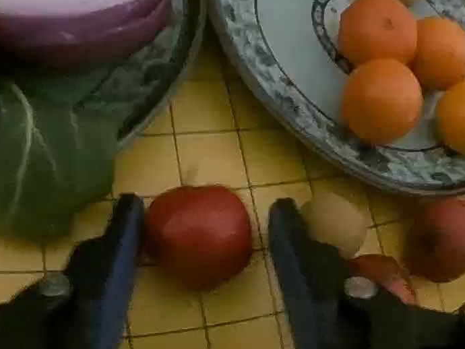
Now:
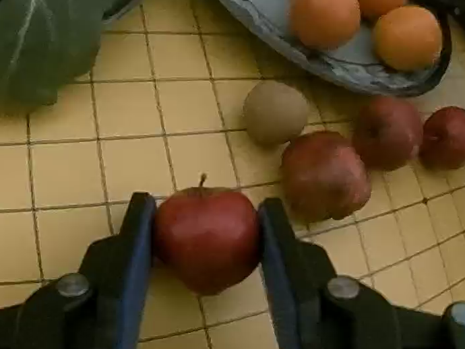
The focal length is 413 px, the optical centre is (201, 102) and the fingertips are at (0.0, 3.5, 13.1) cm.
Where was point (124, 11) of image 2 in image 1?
[146, 120]
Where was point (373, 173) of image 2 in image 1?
[428, 285]
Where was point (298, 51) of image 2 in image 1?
[350, 148]
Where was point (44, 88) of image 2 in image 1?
[54, 221]
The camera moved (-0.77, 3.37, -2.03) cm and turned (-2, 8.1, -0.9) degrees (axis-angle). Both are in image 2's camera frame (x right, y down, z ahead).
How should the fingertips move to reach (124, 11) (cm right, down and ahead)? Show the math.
Same point in image 1: (146, 120)
Lens distortion: small
With the camera's turn undone = (146, 120) rotated by (2, -8.1, 0.9) degrees = (85, 105)
Disparity in y = 105 - 11 = 94 px
Pixels from centre = 105 - 102 = 3 px
Depth = (focal length * move down - pixels from centre * move ahead) / disparity = (413 * 3.37 - 3 * (-2.03)) / 94 = (1391.81 - (-6.09)) / 94 = 1397.9 / 94 = 14.9 cm
Right of the camera ~ -2.9 cm
Down from the camera ~ -3.4 cm
Offset = (right, down, depth) - fingertips = (-2.9, -3.4, 14.9) - (0.0, 3.5, 13.1) = (-2.9, -6.9, 1.8) cm
Between the fingers? no
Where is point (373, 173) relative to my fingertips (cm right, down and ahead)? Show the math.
Same point in image 1: (428, 285)
Lens distortion: too large to triangulate
Estimated depth ~ 16.8 cm
Right of the camera ~ 7.5 cm
Down from the camera ~ 3.1 cm
Offset = (right, down, depth) - fingertips = (7.5, 3.1, 16.8) - (0.0, 3.5, 13.1) = (7.5, -0.4, 3.7) cm
Between the fingers? no
